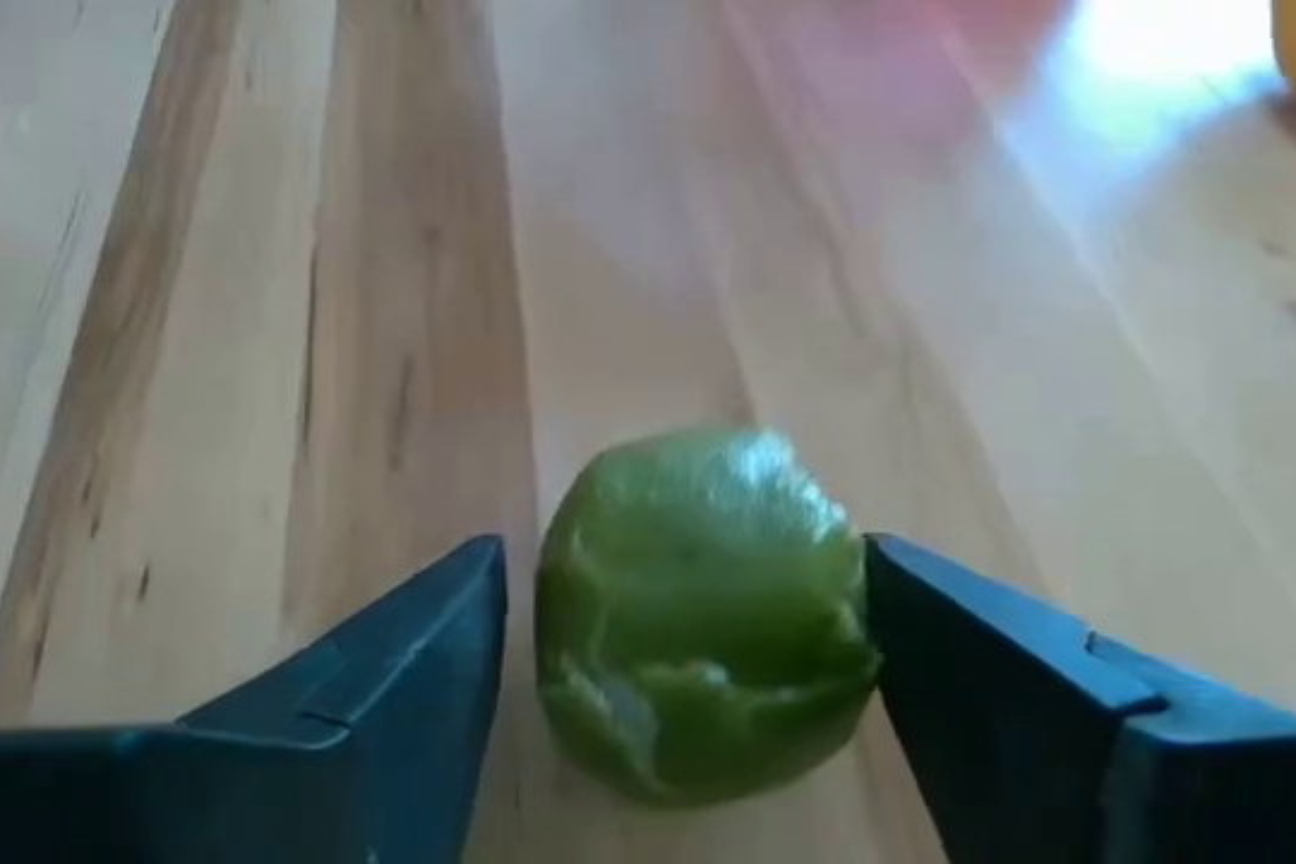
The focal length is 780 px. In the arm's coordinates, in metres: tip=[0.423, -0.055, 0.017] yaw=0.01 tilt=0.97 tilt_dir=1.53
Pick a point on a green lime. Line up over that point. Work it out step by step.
Green lime: at (706, 610)
Where the gripper would land: (699, 567)
Offset right in the picture ~ -0.002 m
Offset up in the picture ~ -0.013 m
Picture right, in the arm's axes = (cos(yaw), sin(yaw)) = (cos(0.01), sin(0.01)) = (1.000, 0.010)
Picture up, in the arm's axes = (-sin(yaw), cos(yaw)) = (-0.010, 1.000)
Move = offset right * picture right + offset up * picture up = -0.002 * (1.000, 0.010) + (-0.013) * (-0.010, 1.000) = (-0.002, -0.013) m
Target = tip + move = (0.423, -0.055) + (-0.002, -0.013) = (0.421, -0.068) m
Length of the move = sqrt((-0.002)**2 + (-0.013)**2) = 0.013 m
Lined up already (within 0.02 m)? 0.013 < 0.02, so yes
